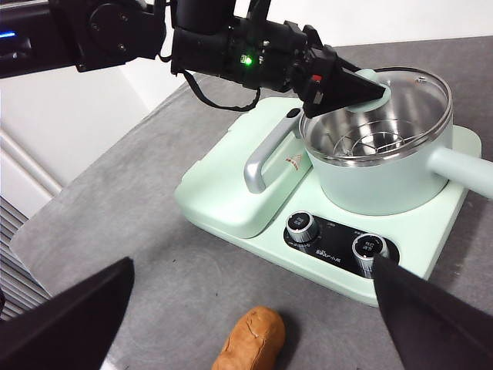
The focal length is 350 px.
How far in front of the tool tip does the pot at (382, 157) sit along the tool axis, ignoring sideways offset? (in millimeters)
214 millimeters.
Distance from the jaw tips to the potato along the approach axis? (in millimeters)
166 millimeters.
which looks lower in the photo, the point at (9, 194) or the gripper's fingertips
The gripper's fingertips.
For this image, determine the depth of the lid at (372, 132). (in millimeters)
402 millimeters.
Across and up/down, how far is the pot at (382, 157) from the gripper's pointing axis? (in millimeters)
Right 123 millimeters / down 25 millimeters.
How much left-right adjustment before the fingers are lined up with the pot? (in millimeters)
Right 123 millimeters.
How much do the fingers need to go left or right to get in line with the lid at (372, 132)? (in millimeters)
Right 138 millimeters.
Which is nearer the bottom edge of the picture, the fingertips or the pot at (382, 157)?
The fingertips.
